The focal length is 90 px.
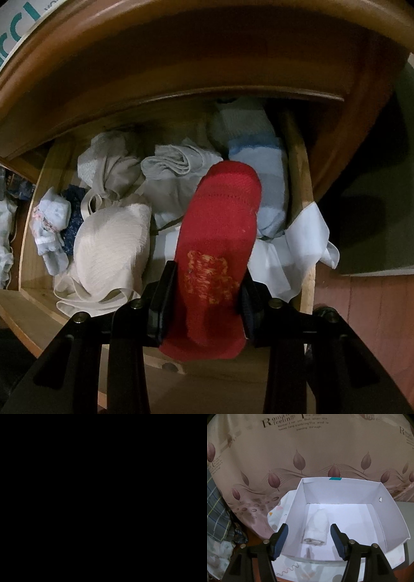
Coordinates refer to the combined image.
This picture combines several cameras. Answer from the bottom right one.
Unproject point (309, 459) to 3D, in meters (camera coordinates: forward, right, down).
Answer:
(0.328, -0.002, -0.160)

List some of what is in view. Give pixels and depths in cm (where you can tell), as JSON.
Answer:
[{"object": "rolled white garment", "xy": [317, 526]}, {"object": "beige leaf-print curtain", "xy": [296, 448], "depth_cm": 29.3}, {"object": "patterned white cloth", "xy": [277, 516], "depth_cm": 41.8}, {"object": "white cardboard box", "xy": [393, 514]}]

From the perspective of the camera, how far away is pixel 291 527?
183mm

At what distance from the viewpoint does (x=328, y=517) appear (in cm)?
28.9

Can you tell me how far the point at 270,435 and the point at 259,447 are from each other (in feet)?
0.24

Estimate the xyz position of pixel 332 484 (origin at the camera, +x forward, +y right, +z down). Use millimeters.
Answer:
(273, 75, -46)

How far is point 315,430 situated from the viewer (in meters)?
0.23

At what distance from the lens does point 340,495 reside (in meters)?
0.30

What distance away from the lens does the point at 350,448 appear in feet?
0.88

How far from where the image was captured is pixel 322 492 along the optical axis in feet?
0.99

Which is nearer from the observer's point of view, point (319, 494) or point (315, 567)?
point (315, 567)

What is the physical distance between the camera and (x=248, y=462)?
0.29 meters

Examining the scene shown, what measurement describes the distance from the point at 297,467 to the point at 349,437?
0.25 m

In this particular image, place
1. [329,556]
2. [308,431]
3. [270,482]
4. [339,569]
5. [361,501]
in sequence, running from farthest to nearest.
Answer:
[270,482], [361,501], [308,431], [329,556], [339,569]

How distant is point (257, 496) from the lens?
0.41m

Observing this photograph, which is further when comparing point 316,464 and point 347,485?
point 316,464

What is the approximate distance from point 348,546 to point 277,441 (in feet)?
1.24

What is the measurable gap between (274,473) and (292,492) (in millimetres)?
133
